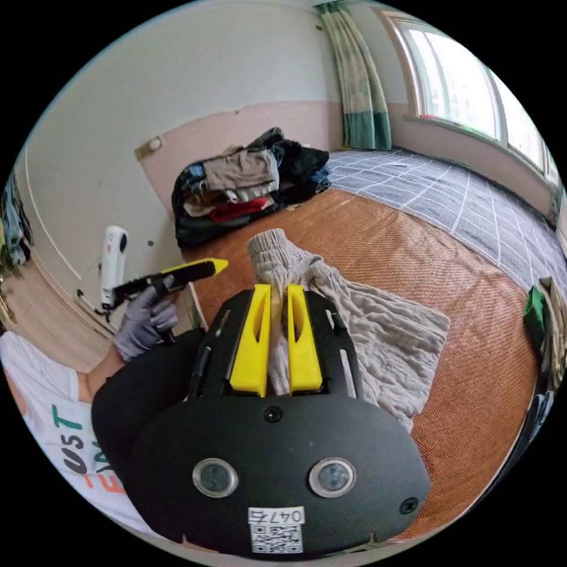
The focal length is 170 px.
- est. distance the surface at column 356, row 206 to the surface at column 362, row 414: 59 centimeters.
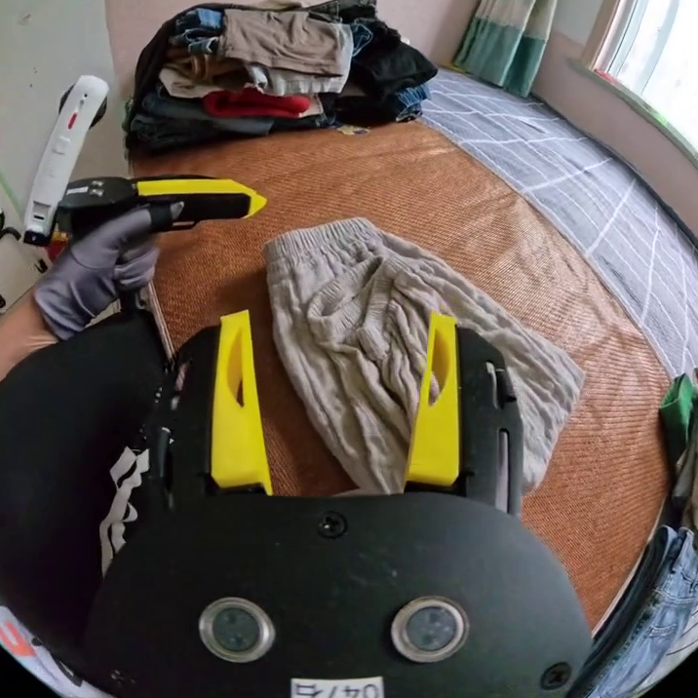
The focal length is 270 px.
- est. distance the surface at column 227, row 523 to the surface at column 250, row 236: 33 centimeters.
